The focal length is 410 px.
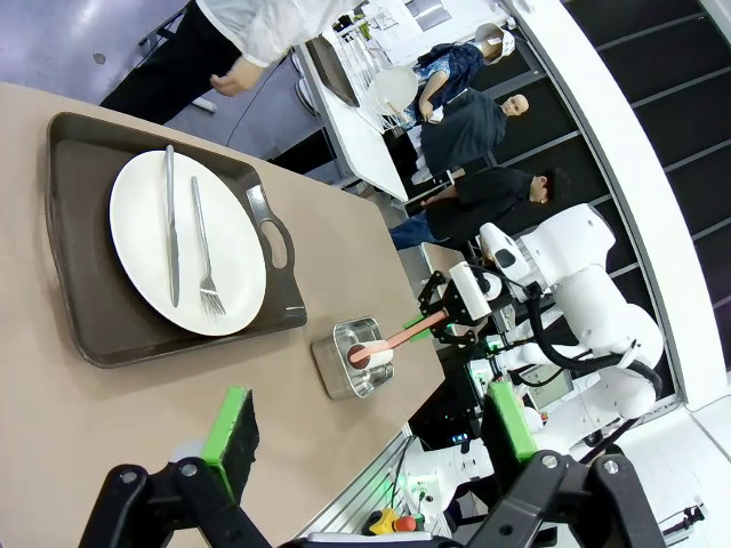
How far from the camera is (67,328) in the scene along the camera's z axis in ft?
1.026

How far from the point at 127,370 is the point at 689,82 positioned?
16.431 ft

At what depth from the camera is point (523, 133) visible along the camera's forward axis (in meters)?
4.093

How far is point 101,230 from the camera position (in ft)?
1.249

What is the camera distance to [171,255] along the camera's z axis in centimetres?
44.5

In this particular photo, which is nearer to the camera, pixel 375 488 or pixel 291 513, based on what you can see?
pixel 291 513

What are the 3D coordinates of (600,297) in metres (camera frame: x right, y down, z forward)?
(0.333, 0.024, 0.524)

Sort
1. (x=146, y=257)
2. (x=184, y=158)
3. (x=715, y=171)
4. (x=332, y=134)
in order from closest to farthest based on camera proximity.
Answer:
(x=146, y=257), (x=184, y=158), (x=332, y=134), (x=715, y=171)

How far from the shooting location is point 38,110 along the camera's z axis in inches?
13.16

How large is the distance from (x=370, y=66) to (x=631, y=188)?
315.2 cm

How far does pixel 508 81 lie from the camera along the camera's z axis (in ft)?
13.206

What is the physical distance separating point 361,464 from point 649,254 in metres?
4.103

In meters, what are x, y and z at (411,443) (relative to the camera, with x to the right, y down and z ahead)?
(0.140, 0.485, 1.168)

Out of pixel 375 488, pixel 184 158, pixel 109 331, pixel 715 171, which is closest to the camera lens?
pixel 109 331

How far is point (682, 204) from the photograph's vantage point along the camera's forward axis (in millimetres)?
3313

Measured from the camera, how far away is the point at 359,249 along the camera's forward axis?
3.292 feet

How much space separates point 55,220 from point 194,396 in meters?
0.239

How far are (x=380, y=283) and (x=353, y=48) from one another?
4.475ft

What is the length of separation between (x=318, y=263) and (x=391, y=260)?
1.438 feet

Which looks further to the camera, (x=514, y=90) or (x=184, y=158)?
(x=514, y=90)

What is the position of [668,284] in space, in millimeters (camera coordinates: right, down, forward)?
(3104, 44, 3449)

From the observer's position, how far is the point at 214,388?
44.8 centimetres

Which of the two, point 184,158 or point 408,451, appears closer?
point 184,158
